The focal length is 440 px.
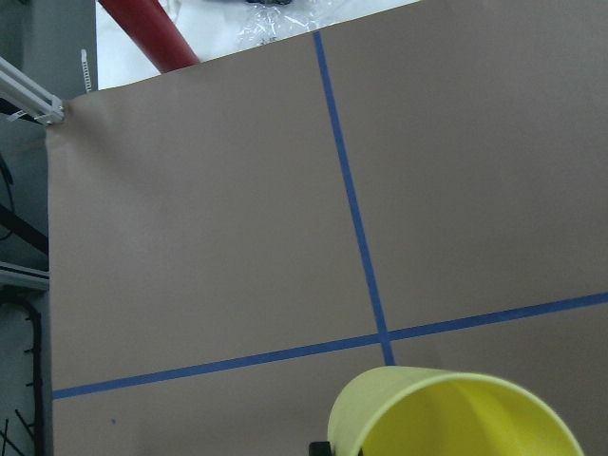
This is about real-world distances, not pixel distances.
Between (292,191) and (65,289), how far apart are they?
0.311m

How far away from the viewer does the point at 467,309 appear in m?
0.452

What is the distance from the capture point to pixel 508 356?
433 mm

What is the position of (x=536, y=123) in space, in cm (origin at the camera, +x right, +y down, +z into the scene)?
(25.5, -11.8, 48.6)

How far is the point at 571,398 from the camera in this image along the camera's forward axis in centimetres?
41.3

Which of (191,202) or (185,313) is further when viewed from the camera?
(191,202)

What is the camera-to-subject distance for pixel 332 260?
49.4cm

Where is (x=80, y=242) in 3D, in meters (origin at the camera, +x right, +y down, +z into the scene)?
(-0.288, 0.016, 0.567)

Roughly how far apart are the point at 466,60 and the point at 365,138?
0.497 feet

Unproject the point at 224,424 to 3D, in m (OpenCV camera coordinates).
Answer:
(-0.085, 0.207, 0.473)

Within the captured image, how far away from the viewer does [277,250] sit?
51.1 cm

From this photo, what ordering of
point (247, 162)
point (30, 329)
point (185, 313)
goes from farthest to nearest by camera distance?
point (30, 329) → point (247, 162) → point (185, 313)

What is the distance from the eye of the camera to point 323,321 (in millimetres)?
479

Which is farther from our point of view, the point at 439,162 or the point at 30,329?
the point at 30,329

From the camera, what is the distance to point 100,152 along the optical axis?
59.6 centimetres

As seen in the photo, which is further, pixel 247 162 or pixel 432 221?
pixel 247 162

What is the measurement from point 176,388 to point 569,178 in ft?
1.582

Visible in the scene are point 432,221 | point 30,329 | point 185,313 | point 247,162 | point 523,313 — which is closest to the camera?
point 523,313

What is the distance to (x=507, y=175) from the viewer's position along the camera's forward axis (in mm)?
478

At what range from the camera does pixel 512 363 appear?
0.431 m

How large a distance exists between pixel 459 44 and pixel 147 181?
1.384ft

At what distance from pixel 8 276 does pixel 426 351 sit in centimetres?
122.8

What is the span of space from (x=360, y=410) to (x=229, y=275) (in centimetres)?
35.6
